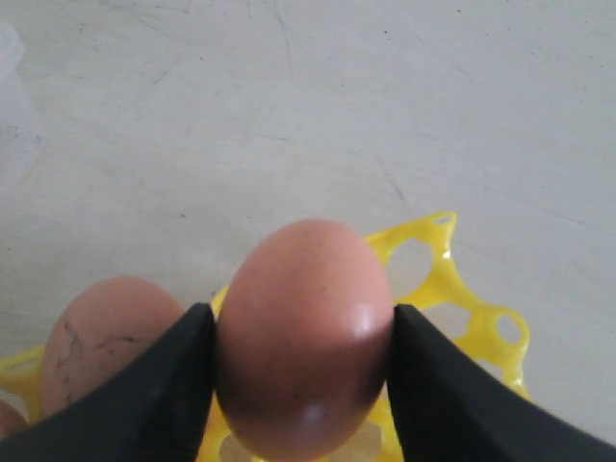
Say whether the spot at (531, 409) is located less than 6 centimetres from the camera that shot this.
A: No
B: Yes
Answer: A
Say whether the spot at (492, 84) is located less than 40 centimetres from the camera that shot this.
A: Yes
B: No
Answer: A
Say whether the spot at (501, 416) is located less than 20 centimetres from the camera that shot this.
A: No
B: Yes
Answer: B
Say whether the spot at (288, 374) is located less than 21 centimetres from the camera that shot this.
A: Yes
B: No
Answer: A
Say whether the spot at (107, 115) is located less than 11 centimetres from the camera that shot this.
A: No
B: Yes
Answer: A
